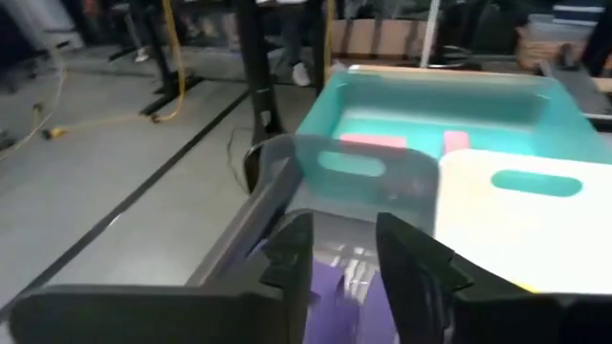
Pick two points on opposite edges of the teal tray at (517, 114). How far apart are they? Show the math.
Physical span: about 25.1 cm
Edges: (311, 109), (587, 121)
Apparent span = sqrt((587 - 311)^2 + (121 - 109)^2) = 276 px
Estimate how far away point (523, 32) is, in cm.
235.6
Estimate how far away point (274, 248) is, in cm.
7.7
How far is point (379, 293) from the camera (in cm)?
21.1
